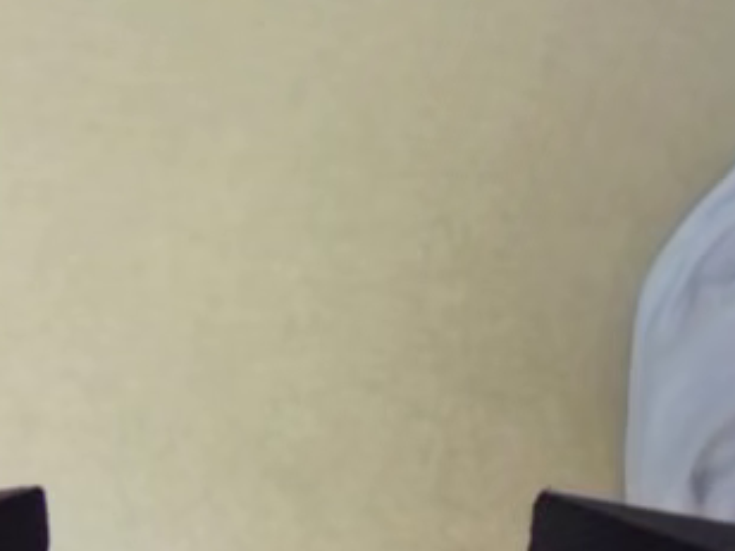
What's the range from the camera to the spot at (631,132)? Round it.
=> Depth: 0.42 meters.
Find the distance between the spot at (666,425) and the spot at (631,132). Round it.
=> Around 0.16 meters, point to point.
Estimate how far from the lens the spot at (483,256) is. Round it.
=> I'd say 0.37 meters.
Need depth of the spot at (282,468) from the camera. Round it.
=> It's 0.31 meters away.
quick check: the spot at (688,17) or the spot at (211,58) closer to cam?
=> The closer one is the spot at (211,58).
